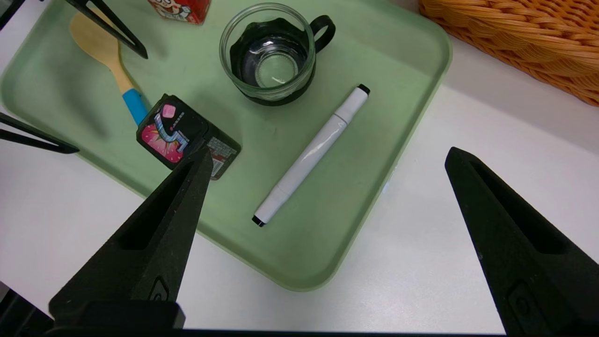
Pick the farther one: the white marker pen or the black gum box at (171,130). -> The white marker pen.
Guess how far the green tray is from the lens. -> 0.282 m.
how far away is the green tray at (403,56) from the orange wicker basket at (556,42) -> 0.117 m.
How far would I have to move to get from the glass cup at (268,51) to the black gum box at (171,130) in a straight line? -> 0.127 m.
